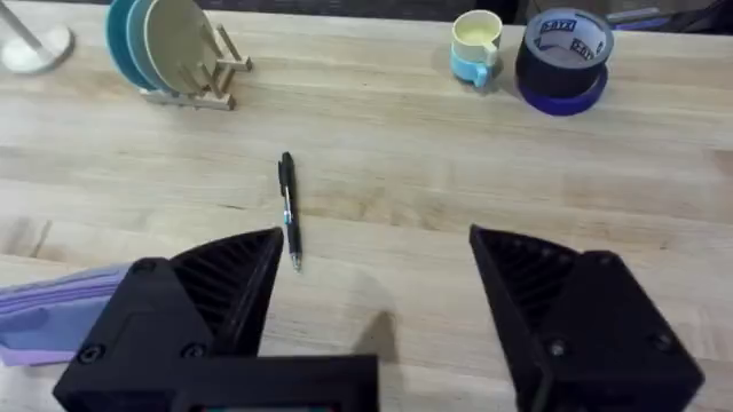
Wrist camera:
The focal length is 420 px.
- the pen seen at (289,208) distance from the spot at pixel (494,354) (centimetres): 25.6
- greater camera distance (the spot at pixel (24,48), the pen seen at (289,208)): spot at pixel (24,48)
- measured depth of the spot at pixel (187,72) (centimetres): 51.4
